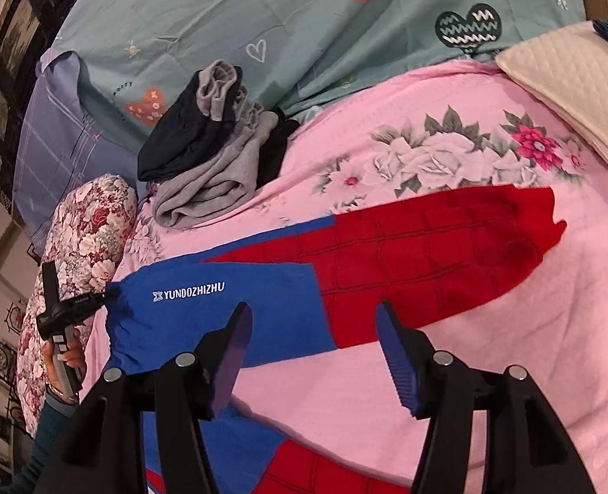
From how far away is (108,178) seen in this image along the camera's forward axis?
0.617m

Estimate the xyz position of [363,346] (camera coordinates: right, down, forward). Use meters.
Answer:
(0.050, 0.085, 0.215)

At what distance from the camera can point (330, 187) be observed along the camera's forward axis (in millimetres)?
348

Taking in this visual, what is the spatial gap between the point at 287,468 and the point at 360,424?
70 mm

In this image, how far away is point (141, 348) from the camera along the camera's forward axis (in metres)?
0.327

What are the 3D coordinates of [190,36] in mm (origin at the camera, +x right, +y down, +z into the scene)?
(-243, -431, 392)

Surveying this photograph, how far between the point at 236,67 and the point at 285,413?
0.488 meters

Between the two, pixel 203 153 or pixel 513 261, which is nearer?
pixel 513 261

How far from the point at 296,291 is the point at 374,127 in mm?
260

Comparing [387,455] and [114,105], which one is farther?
[114,105]

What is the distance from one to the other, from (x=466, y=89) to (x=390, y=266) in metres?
0.318

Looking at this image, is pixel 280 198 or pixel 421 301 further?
pixel 280 198

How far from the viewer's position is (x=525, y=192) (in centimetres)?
20.0

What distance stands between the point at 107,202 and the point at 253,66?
536 millimetres

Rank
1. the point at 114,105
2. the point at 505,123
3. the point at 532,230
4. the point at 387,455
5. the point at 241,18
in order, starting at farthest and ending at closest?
the point at 114,105 > the point at 241,18 > the point at 505,123 > the point at 532,230 > the point at 387,455

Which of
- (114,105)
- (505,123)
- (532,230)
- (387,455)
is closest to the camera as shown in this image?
(387,455)

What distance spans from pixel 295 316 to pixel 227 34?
0.524 meters

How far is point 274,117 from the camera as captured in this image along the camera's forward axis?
440 millimetres

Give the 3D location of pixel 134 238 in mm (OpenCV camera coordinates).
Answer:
(-453, -20, 618)

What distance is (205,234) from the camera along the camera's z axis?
1.459ft

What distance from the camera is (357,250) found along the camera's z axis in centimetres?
27.0

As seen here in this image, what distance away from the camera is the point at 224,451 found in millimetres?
187

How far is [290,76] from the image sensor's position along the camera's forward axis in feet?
1.469
